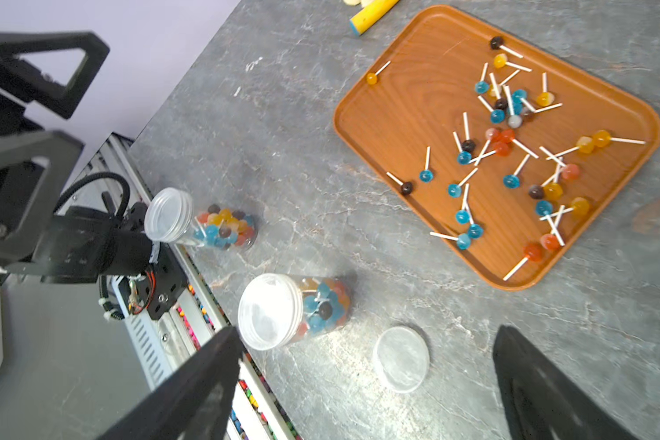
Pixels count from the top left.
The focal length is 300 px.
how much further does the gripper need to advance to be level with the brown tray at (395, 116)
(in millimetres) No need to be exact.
About 320 mm
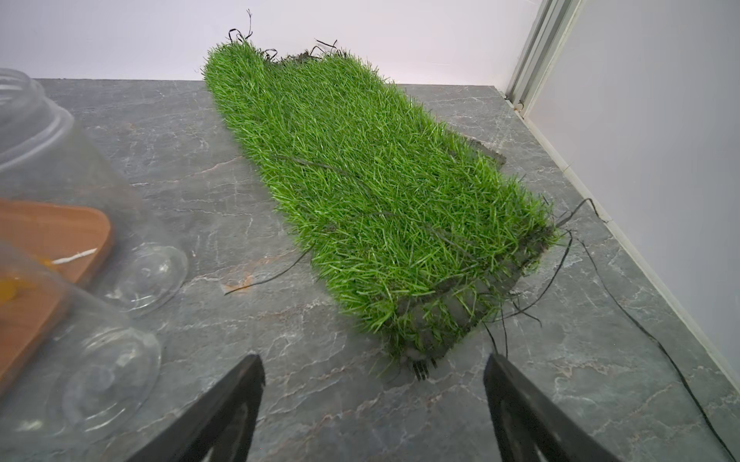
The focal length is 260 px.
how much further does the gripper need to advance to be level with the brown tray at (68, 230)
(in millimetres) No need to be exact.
About 109 mm
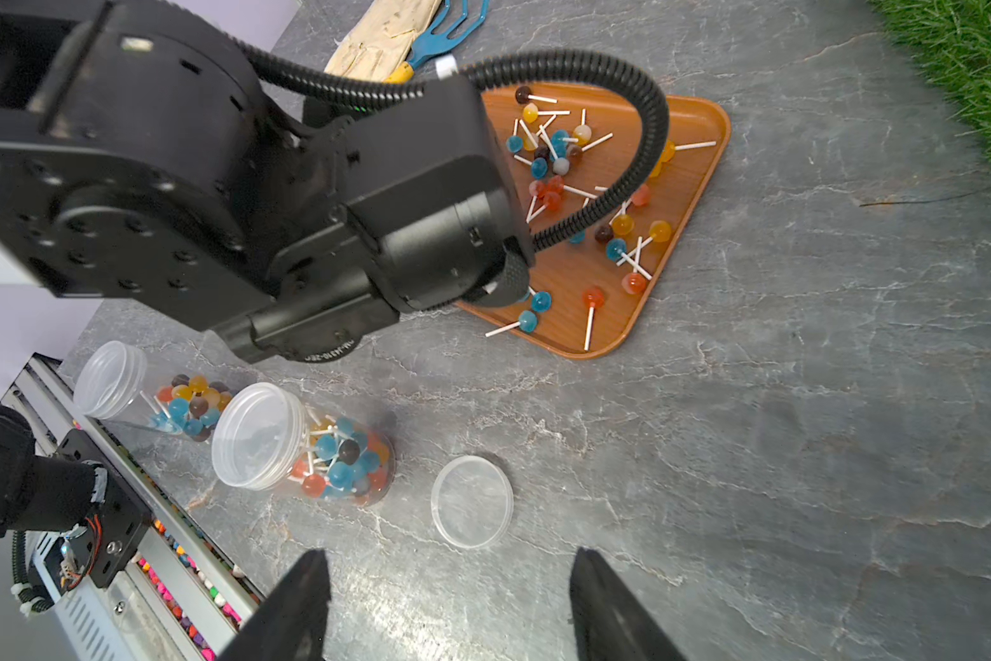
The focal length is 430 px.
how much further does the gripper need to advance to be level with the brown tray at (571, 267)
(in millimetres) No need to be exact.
About 255 mm
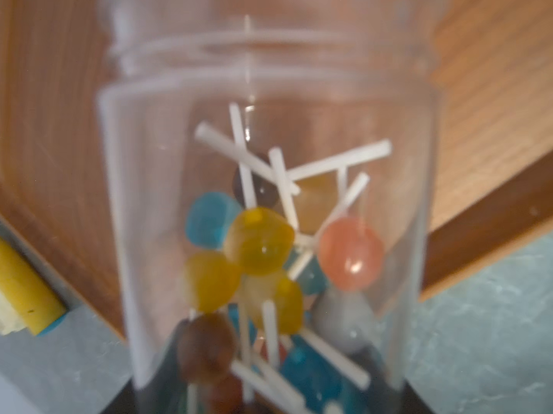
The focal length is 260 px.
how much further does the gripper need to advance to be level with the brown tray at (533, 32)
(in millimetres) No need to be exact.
About 12 mm
